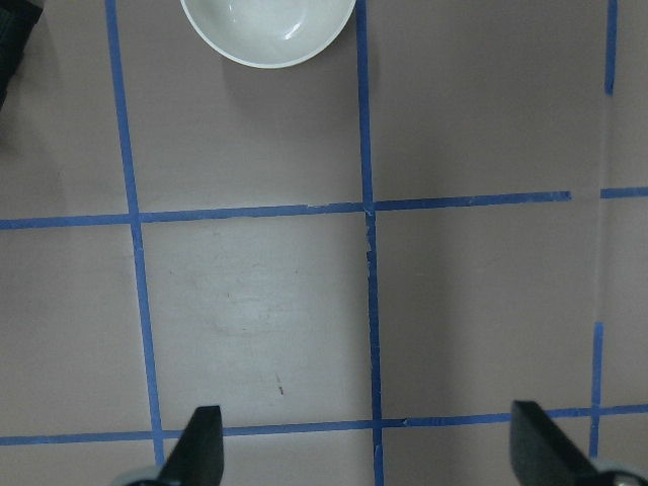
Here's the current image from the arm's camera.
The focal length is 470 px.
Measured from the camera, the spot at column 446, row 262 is 19.2 inches away.
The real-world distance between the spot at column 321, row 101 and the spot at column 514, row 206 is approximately 8.8 inches.
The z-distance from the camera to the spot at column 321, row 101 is 18.3 inches.
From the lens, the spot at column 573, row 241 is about 19.1 inches away.
